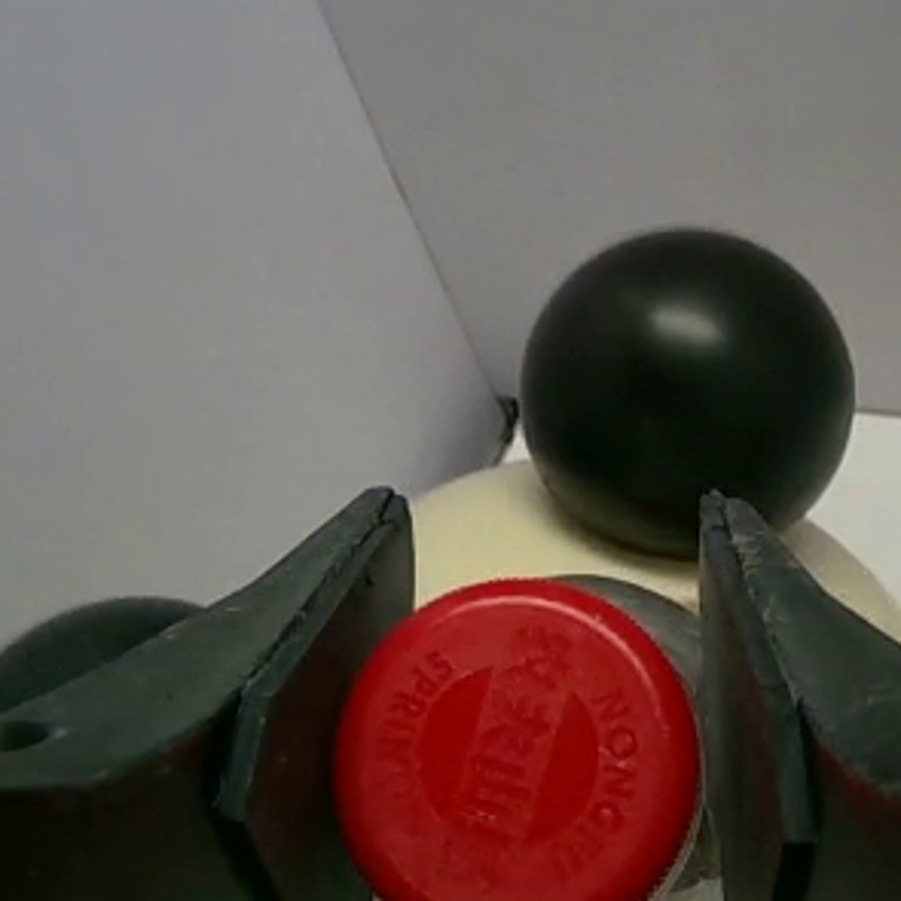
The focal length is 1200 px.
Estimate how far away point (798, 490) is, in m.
0.249
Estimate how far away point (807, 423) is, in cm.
24.4
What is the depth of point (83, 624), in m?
0.233
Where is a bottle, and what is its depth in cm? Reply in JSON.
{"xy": [517, 780], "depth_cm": 9.7}
